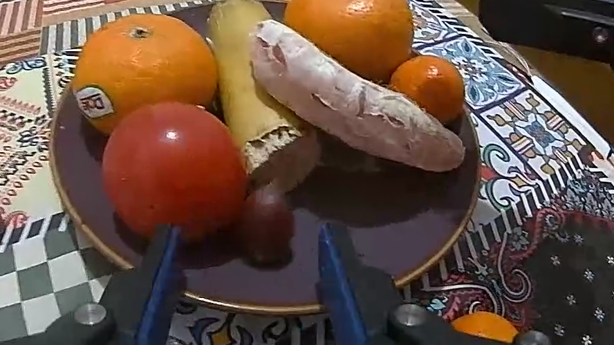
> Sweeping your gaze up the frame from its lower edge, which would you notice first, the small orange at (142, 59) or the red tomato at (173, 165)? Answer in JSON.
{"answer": "the red tomato"}
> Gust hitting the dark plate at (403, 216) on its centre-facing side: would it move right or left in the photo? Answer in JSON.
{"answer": "right"}
